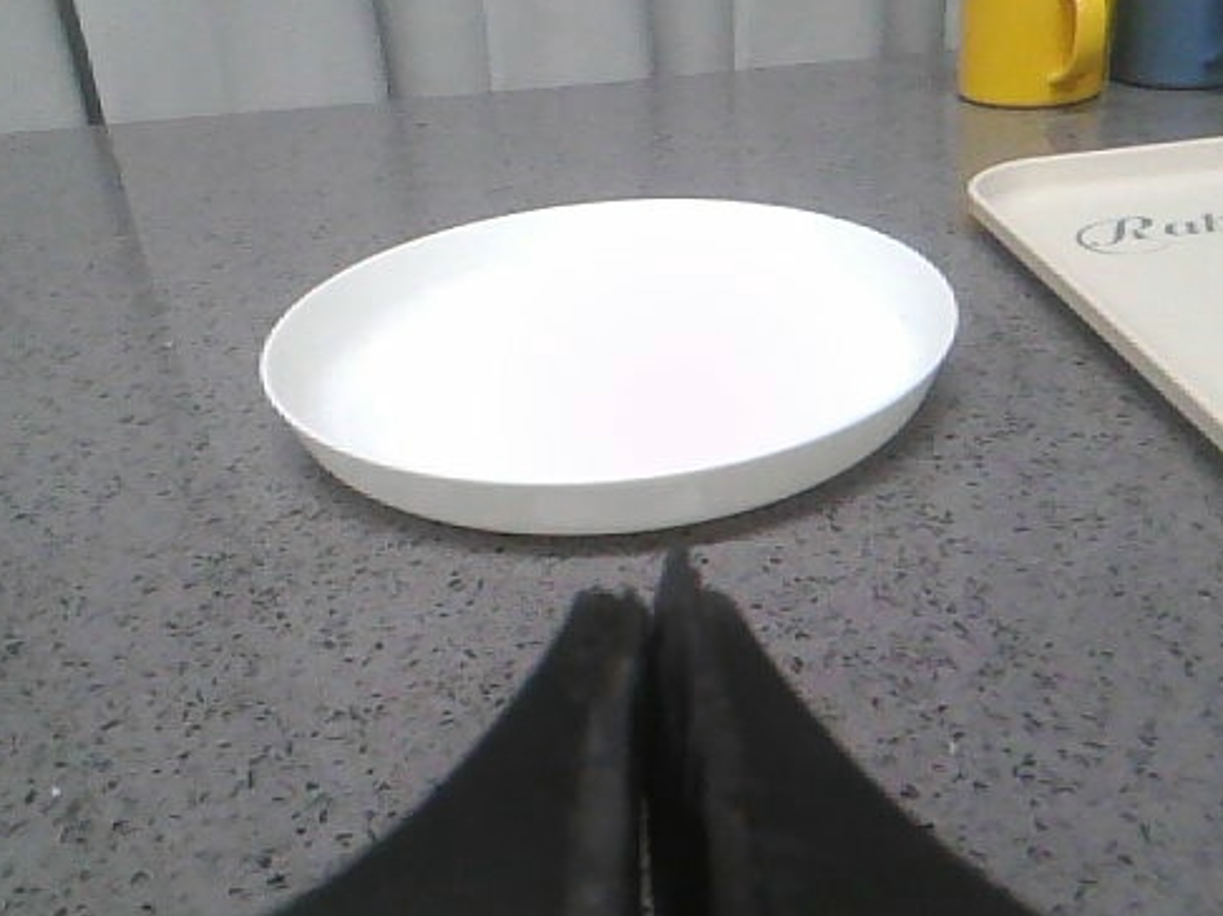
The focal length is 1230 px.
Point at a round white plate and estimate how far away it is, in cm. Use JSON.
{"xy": [605, 356], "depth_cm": 35.9}
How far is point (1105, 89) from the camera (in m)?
0.600
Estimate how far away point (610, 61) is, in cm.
68.0
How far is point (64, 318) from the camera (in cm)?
41.7
